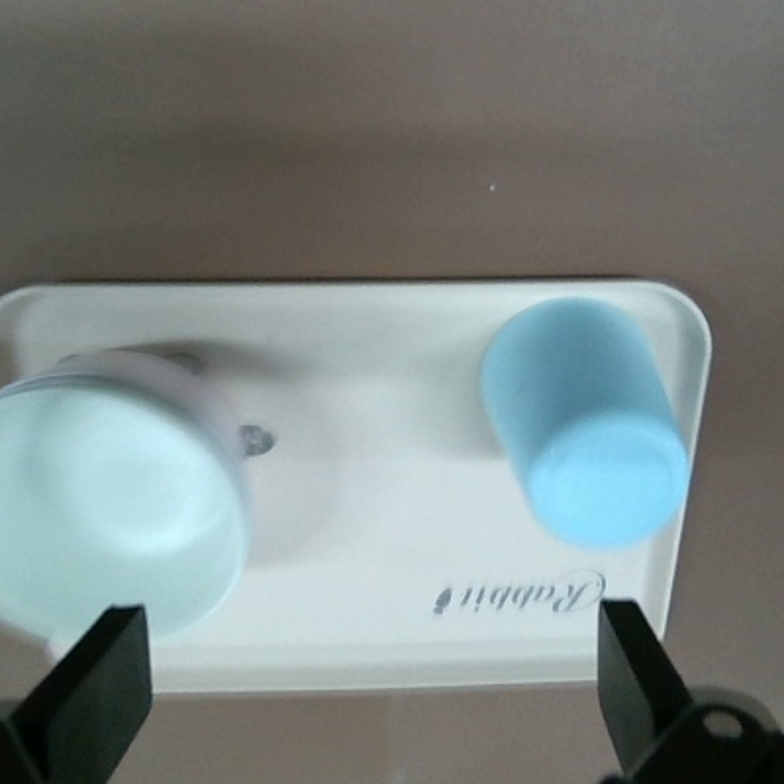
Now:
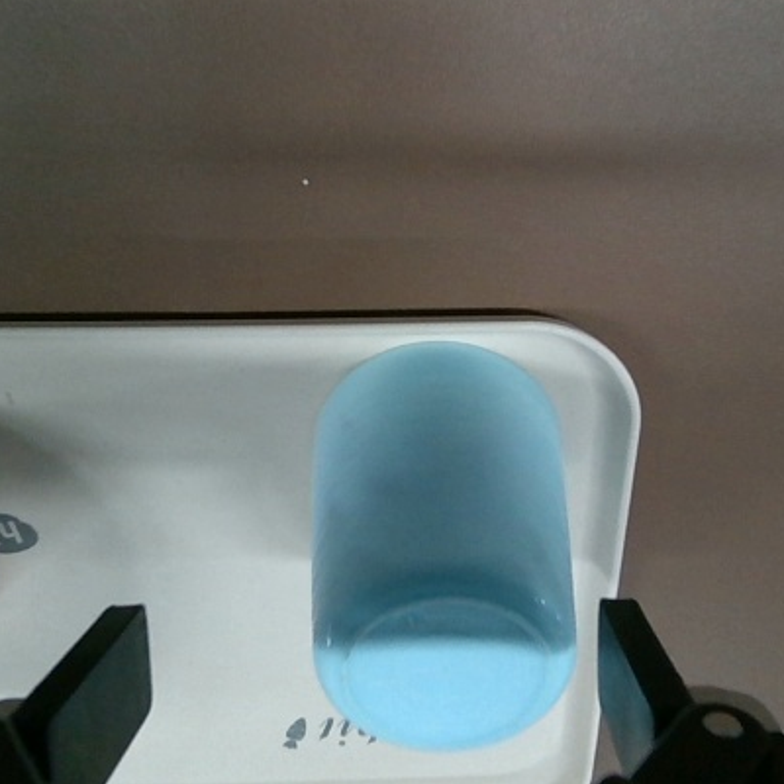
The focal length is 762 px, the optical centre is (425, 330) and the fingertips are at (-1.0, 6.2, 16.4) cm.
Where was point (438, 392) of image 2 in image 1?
[578, 326]
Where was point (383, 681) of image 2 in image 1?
[571, 493]
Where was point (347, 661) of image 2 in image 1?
[551, 479]
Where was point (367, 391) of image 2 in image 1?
[528, 327]
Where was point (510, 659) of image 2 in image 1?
[651, 477]
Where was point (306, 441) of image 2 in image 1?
[475, 370]
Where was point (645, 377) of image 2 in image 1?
[714, 321]
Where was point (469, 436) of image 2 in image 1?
[605, 350]
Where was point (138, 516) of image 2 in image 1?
[349, 427]
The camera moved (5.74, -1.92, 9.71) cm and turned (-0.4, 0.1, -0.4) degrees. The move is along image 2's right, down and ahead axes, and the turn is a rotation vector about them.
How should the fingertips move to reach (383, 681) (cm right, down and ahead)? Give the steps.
Match in image 1: (571, 493)
Lens distortion: small
Corrected for the turn = (571, 493) rotated by (0.4, -0.1, 0.4) degrees = (568, 488)
Parallax in y = 488 - 681 = -193 px
Pixels from centre = 488 - 330 = 158 px
Depth = (focal length * move down - pixels from centre * move ahead) / parallax = (762 * (-1.92) - 158 * 9.71) / (-193) = (-1463.04 - 1534.18) / (-193) = -2997.22 / (-193) = 15.5 cm
Right of the camera = (x - centre x) * depth / focal length = (383 - 425) * 15.5 / 762 = -0.9 cm
Down from the camera = (y - centre y) * depth / focal length = (681 - 330) * 15.5 / 762 = 7.1 cm
Offset = (right, down, depth) - fingertips = (-0.9, 7.1, 15.5) - (-1.0, 6.2, 16.4) = (0.1, 0.9, -0.9) cm
Between the fingers? yes
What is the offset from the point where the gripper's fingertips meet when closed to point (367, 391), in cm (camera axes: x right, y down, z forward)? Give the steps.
Match in image 1: (528, 327)
Lens distortion: small
Corrected for the turn = (528, 327) rotated by (0.4, -0.1, 0.4) degrees = (527, 322)
Parallax in x = 527 - 367 = 160 px
Pixels from centre = 527 - 425 = 102 px
Depth = (focal length * move right - pixels from centre * move ahead) / parallax = (762 * 5.74 - 102 * 9.71) / 160 = (4373.88 - 990.42) / 160 = 3383.46 / 160 = 21.1 cm
Right of the camera = (x - centre x) * depth / focal length = (367 - 425) * 21.1 / 762 = -1.6 cm
Down from the camera = (y - centre y) * depth / focal length = (391 - 330) * 21.1 / 762 = 1.7 cm
Offset = (right, down, depth) - fingertips = (-1.6, 1.7, 21.1) - (-1.0, 6.2, 16.4) = (-0.6, -4.5, 4.7) cm
Between the fingers? no
